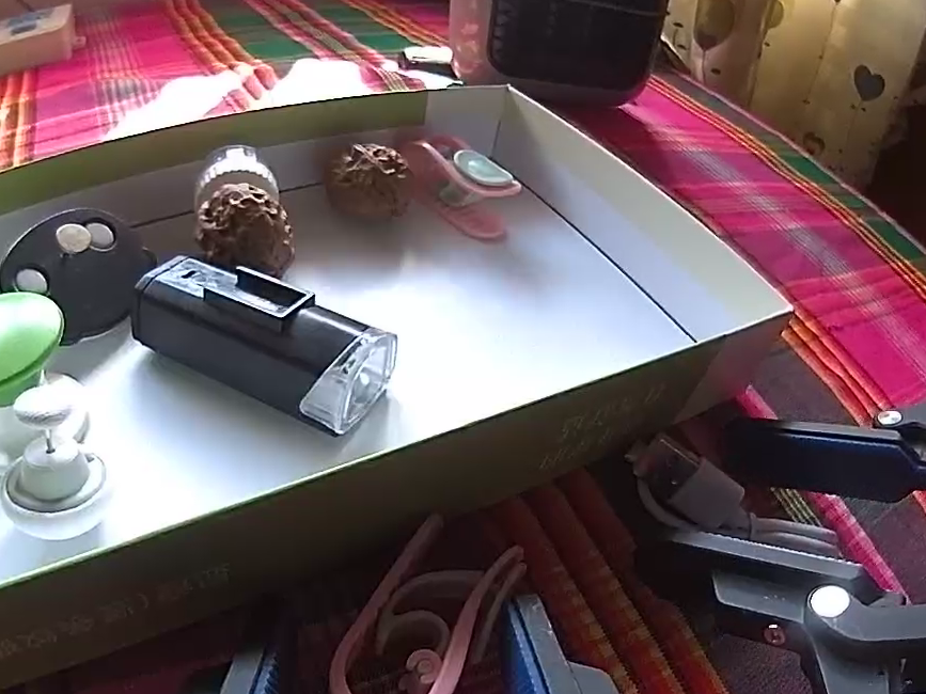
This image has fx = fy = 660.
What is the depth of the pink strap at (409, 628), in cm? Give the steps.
Real size ≈ 2.2 cm
Opposite edges: (368, 600), (464, 665)
Size in the image = sqrt((464 - 368)^2 + (665 - 600)^2) = 116 px
Depth = focal length * real size / size in the image = 660 * 2.2 / 116 = 12.5 cm
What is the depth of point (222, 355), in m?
0.153
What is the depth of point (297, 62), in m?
0.318
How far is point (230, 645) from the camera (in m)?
0.124
